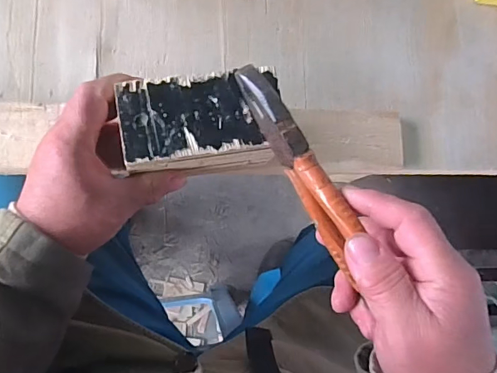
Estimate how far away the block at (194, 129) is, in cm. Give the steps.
Endpoints: (119, 143), (260, 130)
True span ≈ 11.0 cm
Span in pixels = √((260 − 119)² + (143 − 130)²) = 142 px
Focal length ≈ 440 px
Depth = focal length × true span ÷ span in pixels = 440 × 11.0 ÷ 142 = 34.1 cm
